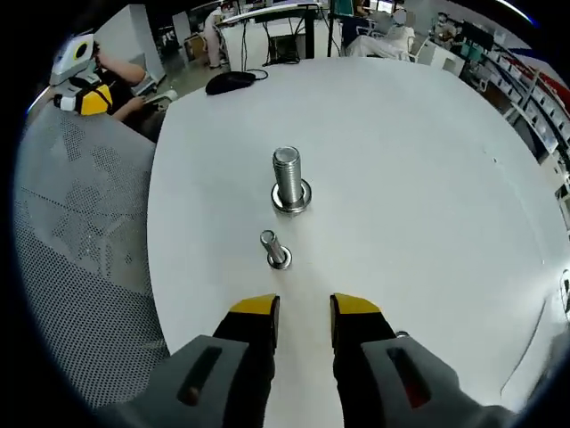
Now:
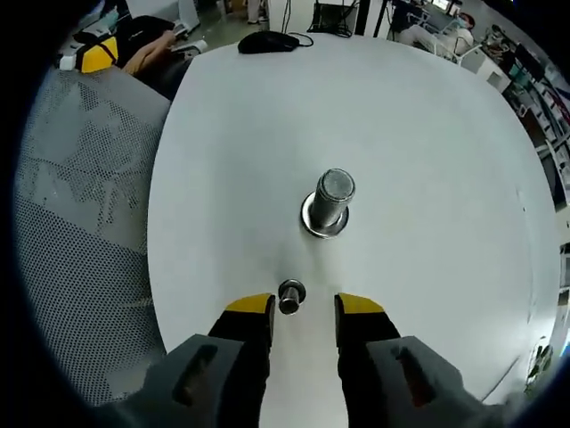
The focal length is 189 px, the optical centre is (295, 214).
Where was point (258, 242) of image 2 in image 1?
[243, 234]
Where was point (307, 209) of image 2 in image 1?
[277, 194]
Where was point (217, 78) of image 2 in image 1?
[192, 119]
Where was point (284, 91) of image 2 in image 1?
[248, 118]
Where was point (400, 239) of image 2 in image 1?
[369, 205]
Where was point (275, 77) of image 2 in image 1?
[239, 108]
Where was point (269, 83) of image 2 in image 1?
[235, 114]
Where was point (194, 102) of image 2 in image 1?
[176, 141]
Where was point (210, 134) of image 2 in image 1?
[193, 162]
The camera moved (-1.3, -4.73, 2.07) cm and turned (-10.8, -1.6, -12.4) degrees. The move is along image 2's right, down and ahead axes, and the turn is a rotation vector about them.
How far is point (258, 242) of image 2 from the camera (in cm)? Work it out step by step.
In image 1: (243, 234)
Lens distortion: small
Without the rotation = (243, 234) rotated by (10.8, 1.6, 12.4) degrees = (249, 187)
Disparity in y = 187 - 242 = -55 px
Pixels from centre = 187 - 214 = -27 px
Depth = (focal length * move down - pixels from centre * move ahead) / disparity = (189 * (-4.73) - (-27) * 2.07) / (-55) = (-893.97 - (-55.89)) / (-55) = -838.08 / (-55) = 15.2 cm
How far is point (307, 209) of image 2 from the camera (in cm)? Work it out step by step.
In image 1: (277, 194)
Lens distortion: small
Without the rotation = (277, 194) rotated by (10.8, 1.6, 12.4) degrees = (291, 154)
Disparity in y = 154 - 209 = -55 px
Pixels from centre = 154 - 214 = -60 px
Depth = (focal length * move down - pixels from centre * move ahead) / disparity = (189 * (-4.73) - (-60) * 2.07) / (-55) = (-893.97 - (-124.2)) / (-55) = -769.77 / (-55) = 14.0 cm
